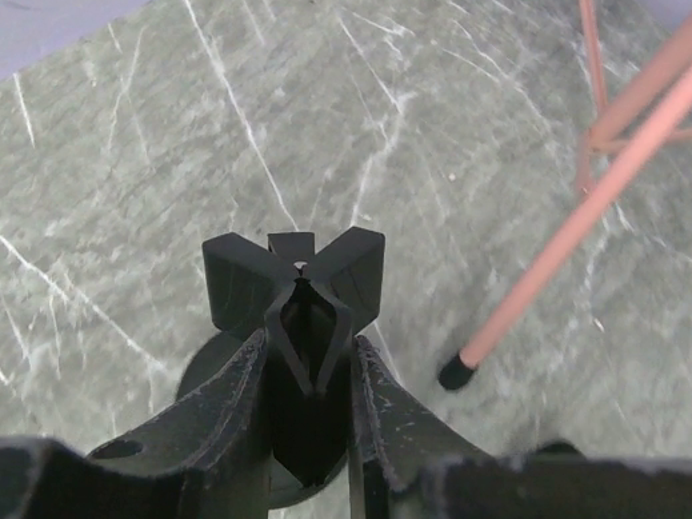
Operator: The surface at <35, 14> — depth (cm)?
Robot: 41.7 centimetres
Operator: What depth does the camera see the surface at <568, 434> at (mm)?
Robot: 387 millimetres
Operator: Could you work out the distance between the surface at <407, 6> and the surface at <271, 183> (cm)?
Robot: 20.8 centimetres
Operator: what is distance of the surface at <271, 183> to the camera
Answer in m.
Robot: 0.427 metres
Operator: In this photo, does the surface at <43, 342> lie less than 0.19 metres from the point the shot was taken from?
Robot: no
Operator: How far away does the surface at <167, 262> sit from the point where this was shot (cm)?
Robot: 39.8 centimetres
